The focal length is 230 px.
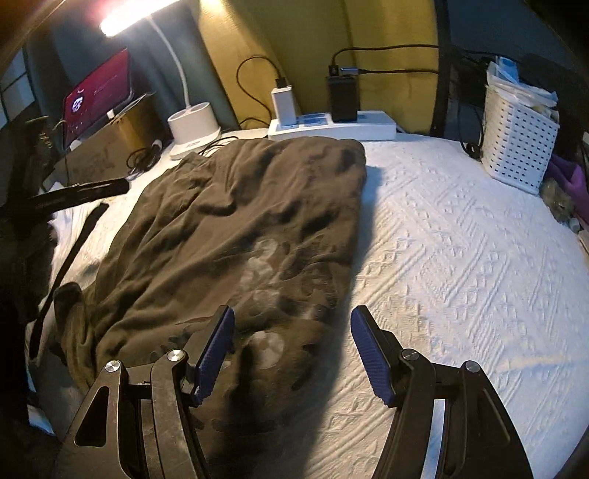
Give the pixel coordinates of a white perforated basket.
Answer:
(515, 147)

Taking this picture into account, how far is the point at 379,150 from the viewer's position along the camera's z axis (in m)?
0.263

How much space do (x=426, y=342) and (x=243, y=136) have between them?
39.9 cm

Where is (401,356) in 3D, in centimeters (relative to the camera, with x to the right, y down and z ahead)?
(4.2, 3.9, 7.3)

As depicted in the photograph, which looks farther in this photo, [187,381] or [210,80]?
[210,80]

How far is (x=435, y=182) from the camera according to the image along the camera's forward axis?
0.210 metres

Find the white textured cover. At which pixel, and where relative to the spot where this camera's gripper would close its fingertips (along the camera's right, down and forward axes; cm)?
[460, 258], offset (13.9, -3.3, 2.1)

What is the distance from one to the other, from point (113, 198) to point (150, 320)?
1.099 feet

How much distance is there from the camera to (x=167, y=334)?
0.139m

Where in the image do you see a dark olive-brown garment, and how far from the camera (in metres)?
(228, 221), 0.200 metres

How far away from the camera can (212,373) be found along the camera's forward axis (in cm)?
7.9

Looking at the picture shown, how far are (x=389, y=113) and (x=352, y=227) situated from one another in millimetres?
249

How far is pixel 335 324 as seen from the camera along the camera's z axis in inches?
5.66

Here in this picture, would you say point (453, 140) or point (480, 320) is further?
point (453, 140)

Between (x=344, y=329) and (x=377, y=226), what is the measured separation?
9.6cm

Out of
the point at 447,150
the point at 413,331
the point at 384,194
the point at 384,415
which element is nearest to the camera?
the point at 384,415

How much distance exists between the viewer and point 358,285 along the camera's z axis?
15.8 centimetres

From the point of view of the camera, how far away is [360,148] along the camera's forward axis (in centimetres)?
22.0

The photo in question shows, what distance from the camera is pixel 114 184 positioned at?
17.2cm

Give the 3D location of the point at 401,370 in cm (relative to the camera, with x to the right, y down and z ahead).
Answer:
(4.1, 4.3, 6.9)
